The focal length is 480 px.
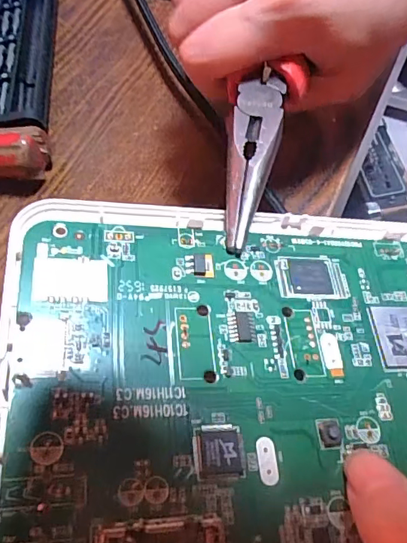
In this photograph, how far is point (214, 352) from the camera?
0.131m

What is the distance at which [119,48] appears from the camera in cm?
28.9

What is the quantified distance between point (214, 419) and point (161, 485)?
2.0cm

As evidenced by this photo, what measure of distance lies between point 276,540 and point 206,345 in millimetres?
49

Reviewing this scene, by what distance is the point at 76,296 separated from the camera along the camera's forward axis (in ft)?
0.419

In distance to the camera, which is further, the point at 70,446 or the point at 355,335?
the point at 355,335

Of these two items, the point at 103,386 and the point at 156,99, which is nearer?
the point at 103,386

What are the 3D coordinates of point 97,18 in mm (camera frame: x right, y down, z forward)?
(-68, -163, 305)

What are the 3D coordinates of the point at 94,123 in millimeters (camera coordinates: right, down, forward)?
(-60, -80, 259)

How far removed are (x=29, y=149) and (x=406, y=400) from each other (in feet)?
0.616

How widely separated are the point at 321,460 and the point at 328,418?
1.1cm

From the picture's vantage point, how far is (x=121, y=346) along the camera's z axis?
12.5 centimetres

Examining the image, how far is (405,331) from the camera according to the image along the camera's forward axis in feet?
0.490

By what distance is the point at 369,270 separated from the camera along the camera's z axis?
0.160m

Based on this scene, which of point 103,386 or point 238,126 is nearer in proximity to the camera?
point 103,386

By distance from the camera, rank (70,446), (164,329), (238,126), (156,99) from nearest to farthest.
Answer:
(70,446)
(164,329)
(238,126)
(156,99)

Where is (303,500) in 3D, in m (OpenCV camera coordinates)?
(0.024, 0.056, 0.119)

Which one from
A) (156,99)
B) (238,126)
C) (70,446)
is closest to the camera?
(70,446)

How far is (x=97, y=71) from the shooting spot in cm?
28.0

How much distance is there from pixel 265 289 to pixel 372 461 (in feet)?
0.177

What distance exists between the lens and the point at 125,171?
0.241 metres

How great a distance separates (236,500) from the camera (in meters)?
0.114

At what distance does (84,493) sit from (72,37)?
28.2 centimetres
